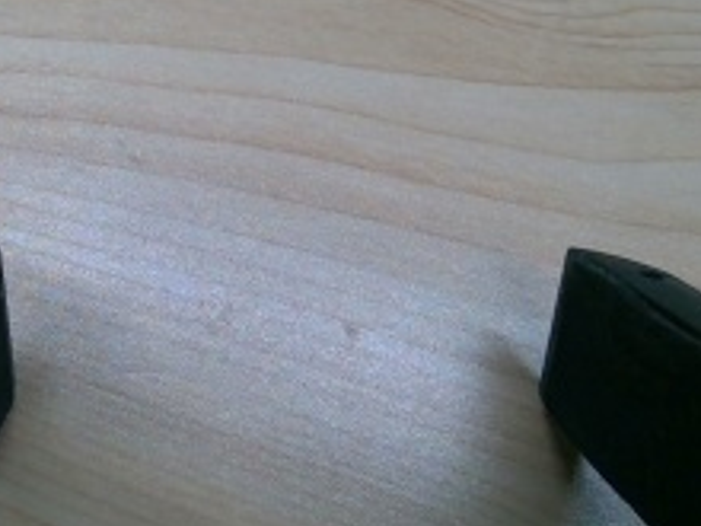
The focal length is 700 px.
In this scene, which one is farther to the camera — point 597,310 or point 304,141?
point 304,141

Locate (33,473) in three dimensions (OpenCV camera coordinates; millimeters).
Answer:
(-43, 29, 89)

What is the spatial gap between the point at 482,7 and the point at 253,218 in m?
0.068

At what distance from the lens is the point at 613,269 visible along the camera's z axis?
0.087 m

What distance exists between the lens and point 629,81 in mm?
141

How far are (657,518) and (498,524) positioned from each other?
0.025 meters

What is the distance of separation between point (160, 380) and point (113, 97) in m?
0.055

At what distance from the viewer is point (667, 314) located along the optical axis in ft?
0.257

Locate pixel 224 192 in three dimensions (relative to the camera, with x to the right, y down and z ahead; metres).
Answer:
(-0.021, -0.012, 0.115)

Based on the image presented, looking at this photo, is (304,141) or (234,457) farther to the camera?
(304,141)

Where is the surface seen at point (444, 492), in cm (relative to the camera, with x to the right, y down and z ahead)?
(1.2, 3.1, 9.9)

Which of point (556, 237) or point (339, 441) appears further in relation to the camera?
point (556, 237)

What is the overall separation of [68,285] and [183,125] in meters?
0.036

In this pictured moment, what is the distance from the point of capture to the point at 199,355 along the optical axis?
0.101m

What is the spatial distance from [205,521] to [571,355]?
0.168 feet

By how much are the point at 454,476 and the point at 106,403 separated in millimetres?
50

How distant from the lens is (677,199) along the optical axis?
129 millimetres

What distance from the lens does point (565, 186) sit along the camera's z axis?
0.127 meters

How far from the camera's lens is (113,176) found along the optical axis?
0.370ft

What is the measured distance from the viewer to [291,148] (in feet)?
0.398

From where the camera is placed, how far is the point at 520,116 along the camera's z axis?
0.436ft
